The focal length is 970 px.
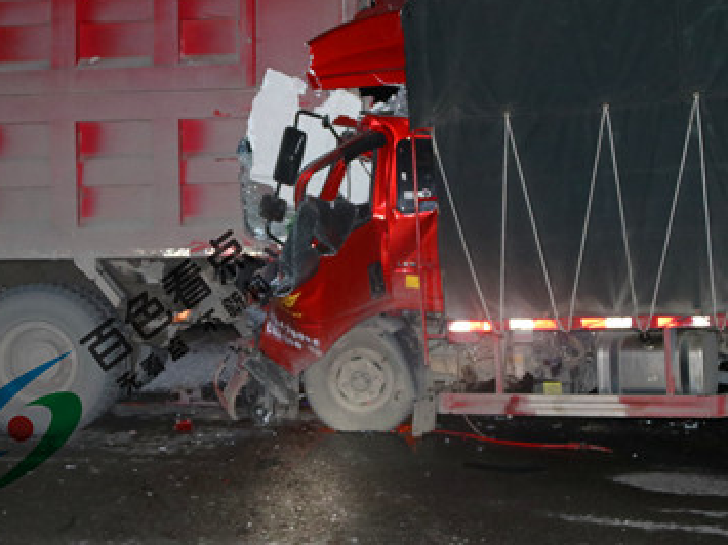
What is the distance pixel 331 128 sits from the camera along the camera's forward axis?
8131 millimetres

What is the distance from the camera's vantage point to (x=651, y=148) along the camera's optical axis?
685 cm

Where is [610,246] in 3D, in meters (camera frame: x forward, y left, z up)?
(6.98, -1.71, 0.18)

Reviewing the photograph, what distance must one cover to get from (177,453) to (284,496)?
160 centimetres

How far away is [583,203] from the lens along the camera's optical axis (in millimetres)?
7008

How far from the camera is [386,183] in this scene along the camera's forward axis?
25.8 feet

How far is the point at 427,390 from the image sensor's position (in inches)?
307

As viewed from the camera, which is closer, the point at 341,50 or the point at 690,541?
the point at 690,541

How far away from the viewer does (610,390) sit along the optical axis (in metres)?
7.37

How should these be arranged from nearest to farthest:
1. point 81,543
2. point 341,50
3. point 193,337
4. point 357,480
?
point 81,543 → point 357,480 → point 341,50 → point 193,337

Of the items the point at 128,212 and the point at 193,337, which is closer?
the point at 128,212

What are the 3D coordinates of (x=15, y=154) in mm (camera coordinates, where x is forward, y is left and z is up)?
(8258, 3040, 1028)

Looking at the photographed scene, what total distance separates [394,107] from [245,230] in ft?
5.37

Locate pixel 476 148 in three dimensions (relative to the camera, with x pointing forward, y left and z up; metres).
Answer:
(7.16, -0.81, 0.90)

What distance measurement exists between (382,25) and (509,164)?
169 cm

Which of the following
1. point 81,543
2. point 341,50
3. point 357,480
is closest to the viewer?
point 81,543

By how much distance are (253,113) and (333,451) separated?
286 cm

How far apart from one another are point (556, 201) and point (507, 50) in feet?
3.75

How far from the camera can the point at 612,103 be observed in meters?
6.90

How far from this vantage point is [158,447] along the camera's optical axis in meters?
7.74

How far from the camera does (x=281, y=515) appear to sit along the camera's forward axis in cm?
578

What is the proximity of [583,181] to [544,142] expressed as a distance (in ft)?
1.27

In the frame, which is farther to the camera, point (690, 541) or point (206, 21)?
point (206, 21)
